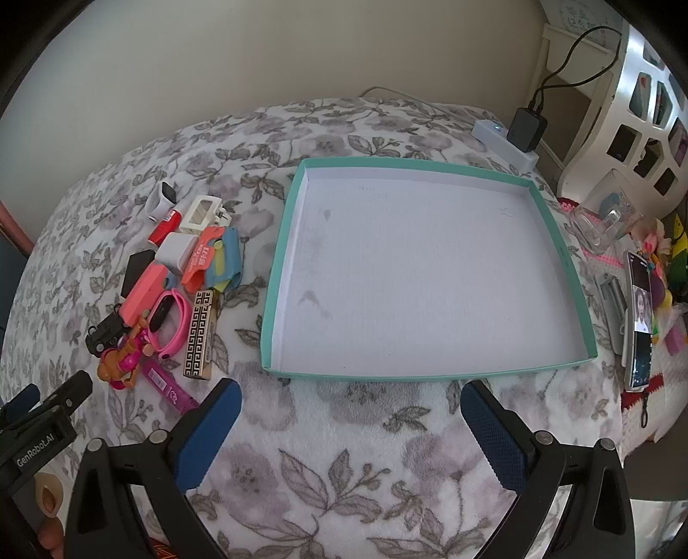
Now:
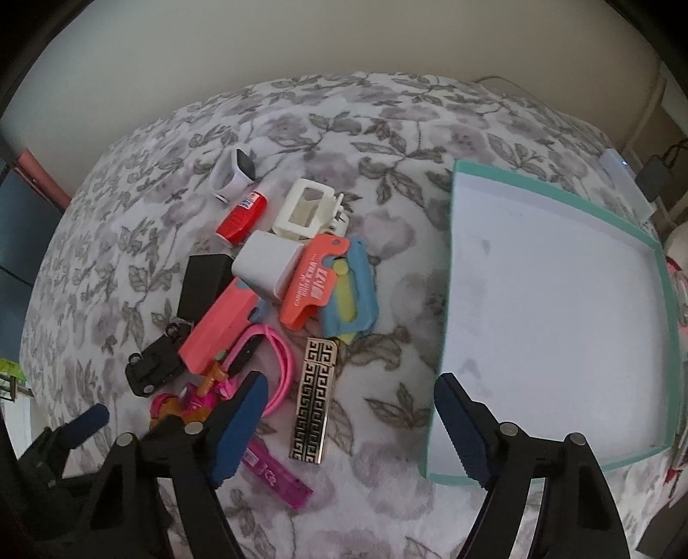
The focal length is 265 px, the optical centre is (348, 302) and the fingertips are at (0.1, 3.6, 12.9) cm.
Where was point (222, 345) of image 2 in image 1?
[146, 305]
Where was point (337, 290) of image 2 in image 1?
[215, 258]
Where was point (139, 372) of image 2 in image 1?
[94, 337]
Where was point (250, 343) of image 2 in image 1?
[164, 303]
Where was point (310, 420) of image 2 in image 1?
[195, 344]
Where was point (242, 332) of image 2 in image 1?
[159, 296]
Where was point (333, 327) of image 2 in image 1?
[210, 280]
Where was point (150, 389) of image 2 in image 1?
[101, 348]
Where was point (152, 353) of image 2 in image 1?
[104, 324]
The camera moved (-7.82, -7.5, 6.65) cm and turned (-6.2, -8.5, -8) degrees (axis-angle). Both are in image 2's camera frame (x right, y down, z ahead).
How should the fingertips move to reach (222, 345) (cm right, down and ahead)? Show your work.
Match in image 1: (146, 305)
Lens distortion: too large to triangulate
Estimated depth ≈ 16.0 cm
Right of the camera ≈ -8.3 cm
Down from the camera ≈ 2.8 cm
From the fingertips = (right, down, depth) − fingertips = (-8.3, 2.8, 16.0) − (0.1, 3.6, 12.9) = (-8.4, -0.8, 3.1) cm
Would closing now pinch that exact spot? no
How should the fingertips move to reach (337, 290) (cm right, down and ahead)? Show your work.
Match in image 1: (215, 258)
Lens distortion: too large to triangulate
Estimated depth ≈ 17.4 cm
Right of the camera = (x − centre x) × depth / focal length = (337 − 348) × 17.4 / 265 = -0.7 cm
Down from the camera = (y − centre y) × depth / focal length = (290 − 302) × 17.4 / 265 = -0.8 cm
From the fingertips = (right, down, depth) − fingertips = (-0.7, -0.8, 17.4) − (0.1, 3.6, 12.9) = (-0.8, -4.4, 4.5) cm
Would closing now pinch that exact spot? no
